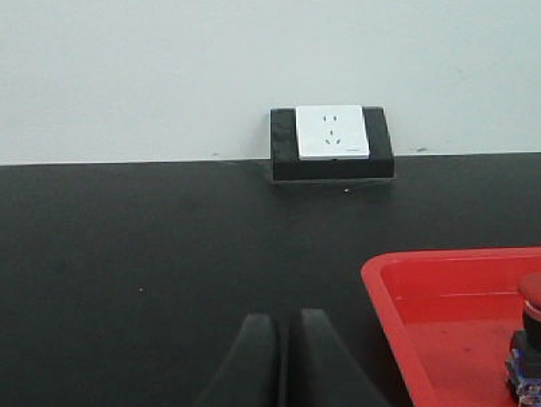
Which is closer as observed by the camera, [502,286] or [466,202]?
[502,286]

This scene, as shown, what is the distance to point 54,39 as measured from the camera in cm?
81.9

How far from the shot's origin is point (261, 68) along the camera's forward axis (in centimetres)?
83.9

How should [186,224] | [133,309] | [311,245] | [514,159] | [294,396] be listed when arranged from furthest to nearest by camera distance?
1. [514,159]
2. [186,224]
3. [311,245]
4. [133,309]
5. [294,396]

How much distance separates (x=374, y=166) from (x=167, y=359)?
415 mm

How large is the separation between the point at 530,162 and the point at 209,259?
47.2cm

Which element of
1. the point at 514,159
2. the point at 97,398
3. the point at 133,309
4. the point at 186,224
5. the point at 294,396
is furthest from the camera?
the point at 514,159

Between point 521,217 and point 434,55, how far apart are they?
26.2 cm

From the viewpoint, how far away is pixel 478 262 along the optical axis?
519 millimetres

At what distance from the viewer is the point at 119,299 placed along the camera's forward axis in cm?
53.7

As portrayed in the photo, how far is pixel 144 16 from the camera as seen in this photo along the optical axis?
812mm

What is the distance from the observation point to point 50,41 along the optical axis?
819mm

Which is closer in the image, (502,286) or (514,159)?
(502,286)

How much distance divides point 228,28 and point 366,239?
0.34 meters

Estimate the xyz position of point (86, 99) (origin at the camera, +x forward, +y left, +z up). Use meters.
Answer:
(0.847, 0.232, 0.132)

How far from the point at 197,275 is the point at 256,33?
373 millimetres

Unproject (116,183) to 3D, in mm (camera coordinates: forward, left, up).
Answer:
(798, 183, 23)

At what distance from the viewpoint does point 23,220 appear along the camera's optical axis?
697 mm

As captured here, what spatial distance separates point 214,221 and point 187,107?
0.23 metres

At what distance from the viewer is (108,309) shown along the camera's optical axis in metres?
0.52

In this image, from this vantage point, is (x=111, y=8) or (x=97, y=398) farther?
(x=111, y=8)

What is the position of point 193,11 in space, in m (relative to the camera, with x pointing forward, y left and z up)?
(0.811, 0.094, 0.234)

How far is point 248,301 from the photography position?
52.9 centimetres
